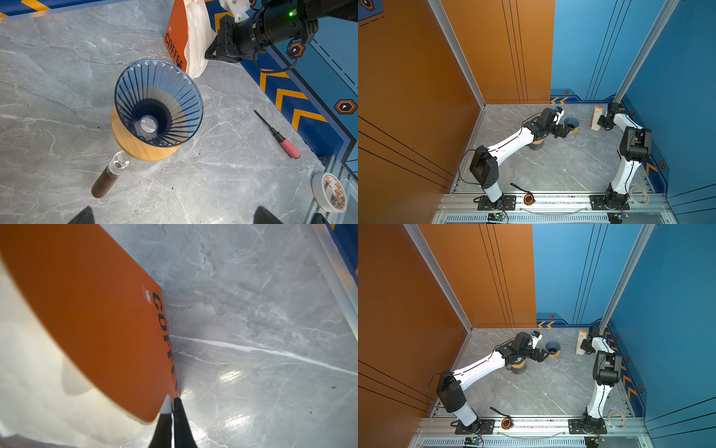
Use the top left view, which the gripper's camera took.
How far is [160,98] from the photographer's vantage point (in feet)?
0.727

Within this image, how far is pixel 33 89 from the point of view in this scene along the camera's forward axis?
295mm

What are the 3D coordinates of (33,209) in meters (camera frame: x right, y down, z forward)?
(-0.210, 0.133, 0.227)

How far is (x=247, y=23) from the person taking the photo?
1.004 ft

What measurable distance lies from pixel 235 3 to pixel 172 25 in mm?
144

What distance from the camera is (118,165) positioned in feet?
0.635

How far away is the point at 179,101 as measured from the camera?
0.698ft

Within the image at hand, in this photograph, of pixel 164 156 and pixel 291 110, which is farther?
pixel 291 110

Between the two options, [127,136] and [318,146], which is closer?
[127,136]

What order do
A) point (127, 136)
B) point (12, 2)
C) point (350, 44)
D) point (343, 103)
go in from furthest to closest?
1. point (343, 103)
2. point (350, 44)
3. point (12, 2)
4. point (127, 136)

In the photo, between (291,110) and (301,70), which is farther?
(291,110)

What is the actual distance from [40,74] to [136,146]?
10.23 inches

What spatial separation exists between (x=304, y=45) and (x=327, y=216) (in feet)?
1.402

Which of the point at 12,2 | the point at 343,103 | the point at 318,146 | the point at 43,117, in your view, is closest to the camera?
the point at 43,117

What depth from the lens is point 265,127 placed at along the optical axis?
471 mm

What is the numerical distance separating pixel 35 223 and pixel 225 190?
1.073 ft

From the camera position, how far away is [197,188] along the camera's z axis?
1.075ft

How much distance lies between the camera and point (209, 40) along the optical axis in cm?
39.5

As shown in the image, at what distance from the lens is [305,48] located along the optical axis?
47.5cm

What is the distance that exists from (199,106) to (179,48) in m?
0.243

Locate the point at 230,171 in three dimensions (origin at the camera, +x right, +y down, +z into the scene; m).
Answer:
(0.115, 0.127, 0.372)

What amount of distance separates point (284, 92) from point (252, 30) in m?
0.354

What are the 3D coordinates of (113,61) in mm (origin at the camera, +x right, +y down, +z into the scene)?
(-149, -107, 380)
